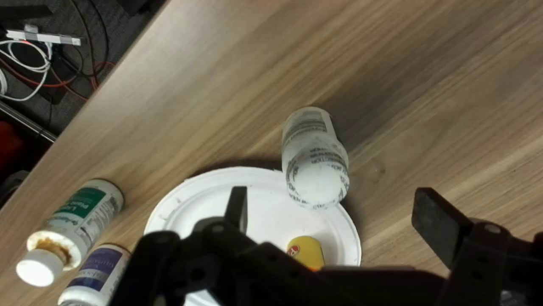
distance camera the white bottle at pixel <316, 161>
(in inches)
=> Relative to the camera, the white bottle at pixel <316, 161> sits at a depth of 7.4in.
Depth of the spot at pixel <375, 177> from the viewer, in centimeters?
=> The spot at pixel <375, 177> lies at roughly 28.9cm from the camera.
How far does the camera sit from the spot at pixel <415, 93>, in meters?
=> The z-distance from the camera to the spot at pixel <415, 93> is 0.250m.
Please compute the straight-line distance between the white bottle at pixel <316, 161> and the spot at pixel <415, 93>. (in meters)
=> Taking depth into account, the white bottle at pixel <316, 161> and the spot at pixel <415, 93> are 0.120m apart.
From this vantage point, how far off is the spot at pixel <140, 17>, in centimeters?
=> In camera coordinates, the spot at pixel <140, 17> has a depth of 123.1cm.
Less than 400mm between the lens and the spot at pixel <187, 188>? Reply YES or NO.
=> YES.
